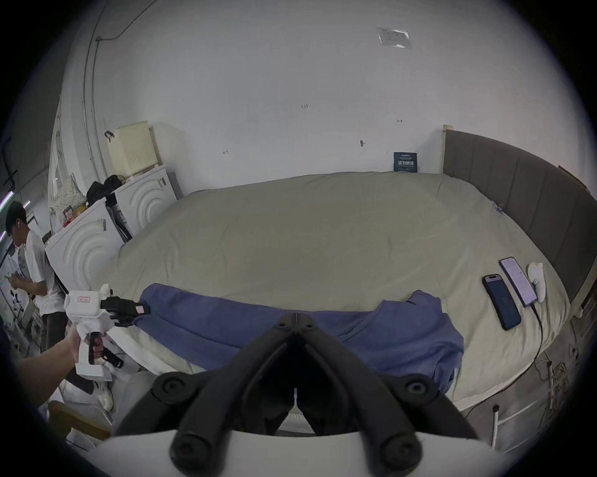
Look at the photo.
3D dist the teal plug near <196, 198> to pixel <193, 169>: not visible
